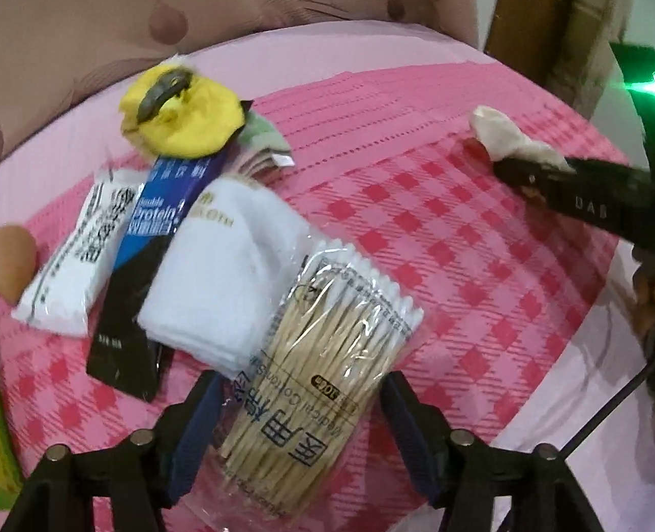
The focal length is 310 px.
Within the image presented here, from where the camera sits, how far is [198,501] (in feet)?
0.248

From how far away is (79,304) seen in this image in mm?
103

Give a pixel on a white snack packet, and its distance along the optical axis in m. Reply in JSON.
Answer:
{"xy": [79, 256], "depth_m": 0.112}

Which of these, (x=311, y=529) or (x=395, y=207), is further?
(x=395, y=207)

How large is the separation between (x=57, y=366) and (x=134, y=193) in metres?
0.097

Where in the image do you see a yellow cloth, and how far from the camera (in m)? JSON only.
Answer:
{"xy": [185, 109], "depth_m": 0.117}

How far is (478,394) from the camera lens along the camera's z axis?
0.103m

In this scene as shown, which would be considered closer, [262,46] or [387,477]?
[387,477]

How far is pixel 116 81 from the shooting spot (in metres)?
0.275

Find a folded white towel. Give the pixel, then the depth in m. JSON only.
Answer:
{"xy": [216, 271], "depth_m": 0.089}

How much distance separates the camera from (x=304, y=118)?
19.8cm

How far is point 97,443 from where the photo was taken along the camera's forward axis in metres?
0.083

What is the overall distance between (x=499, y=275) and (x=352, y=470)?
10.7 cm

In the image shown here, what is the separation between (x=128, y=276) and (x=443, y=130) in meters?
0.213

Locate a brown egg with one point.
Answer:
(10, 261)

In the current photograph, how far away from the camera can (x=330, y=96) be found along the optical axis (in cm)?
21.8

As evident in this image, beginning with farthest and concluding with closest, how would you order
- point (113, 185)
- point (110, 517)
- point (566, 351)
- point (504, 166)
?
point (504, 166), point (113, 185), point (566, 351), point (110, 517)

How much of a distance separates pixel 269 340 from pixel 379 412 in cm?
4.7

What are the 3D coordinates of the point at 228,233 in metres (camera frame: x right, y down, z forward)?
(-0.031, -0.010, 0.095)

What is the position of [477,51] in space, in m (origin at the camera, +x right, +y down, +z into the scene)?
(0.237, -0.334, 0.354)

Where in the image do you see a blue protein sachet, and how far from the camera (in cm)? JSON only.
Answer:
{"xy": [145, 266], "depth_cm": 10.5}

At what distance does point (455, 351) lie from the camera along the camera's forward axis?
4.43 inches
